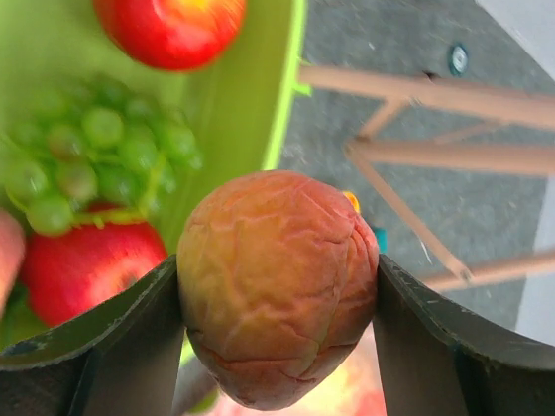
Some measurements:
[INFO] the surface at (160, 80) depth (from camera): 277 mm
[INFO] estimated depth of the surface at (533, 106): 217 mm
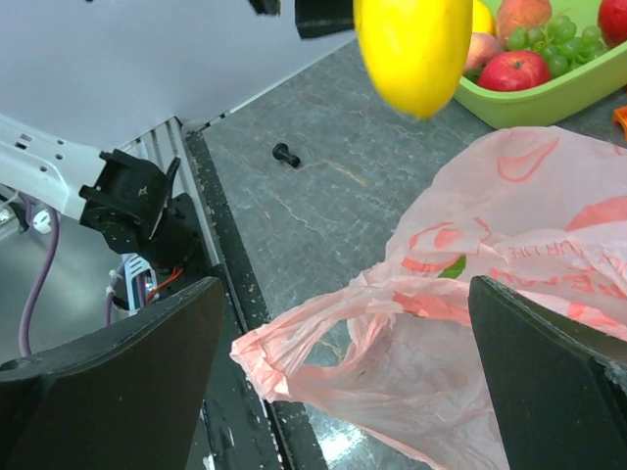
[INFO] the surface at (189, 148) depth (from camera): 720 mm
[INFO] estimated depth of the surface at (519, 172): 341 mm
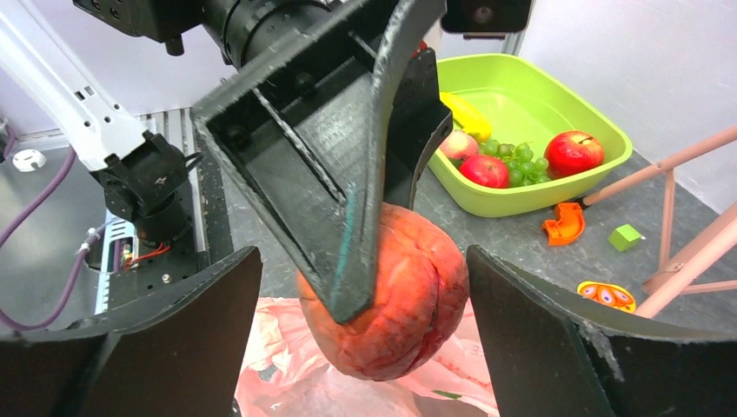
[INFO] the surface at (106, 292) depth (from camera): 451 mm
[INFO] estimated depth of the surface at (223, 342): 110 mm
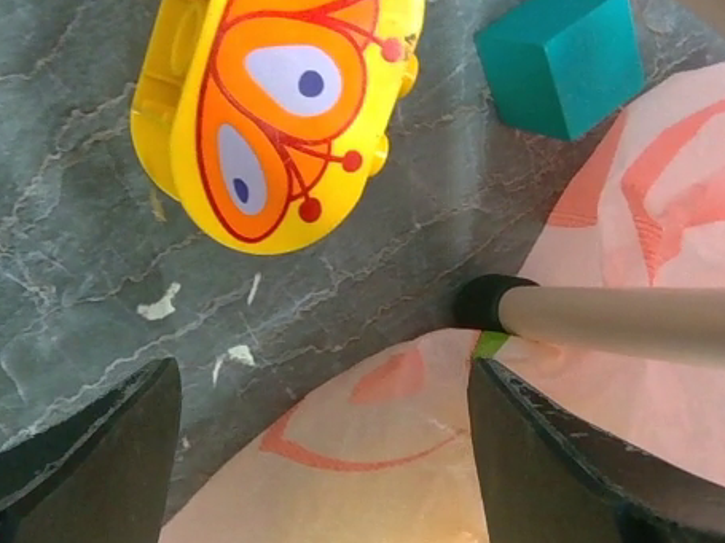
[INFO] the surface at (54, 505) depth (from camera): 78 mm
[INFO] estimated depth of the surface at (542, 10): 164 mm
